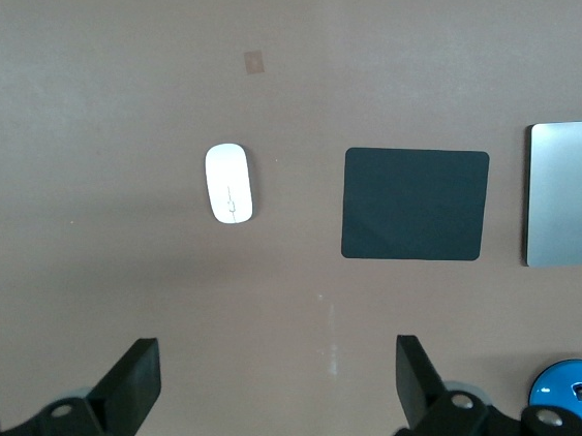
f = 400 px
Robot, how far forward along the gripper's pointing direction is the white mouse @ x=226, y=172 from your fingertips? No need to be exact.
roughly 40 centimetres
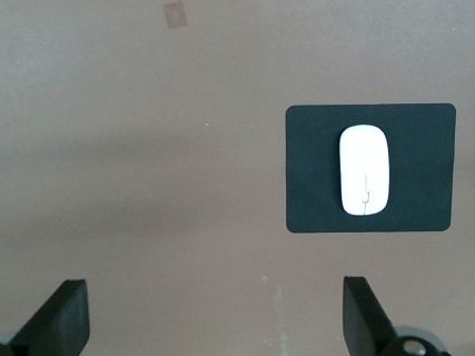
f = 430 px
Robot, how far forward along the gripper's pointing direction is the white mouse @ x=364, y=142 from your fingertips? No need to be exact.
roughly 35 centimetres
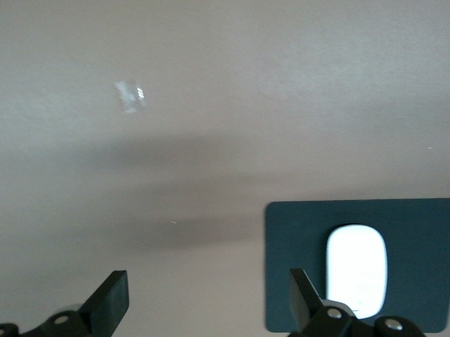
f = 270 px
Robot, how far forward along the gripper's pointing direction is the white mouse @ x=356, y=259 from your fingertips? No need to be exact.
roughly 11 centimetres
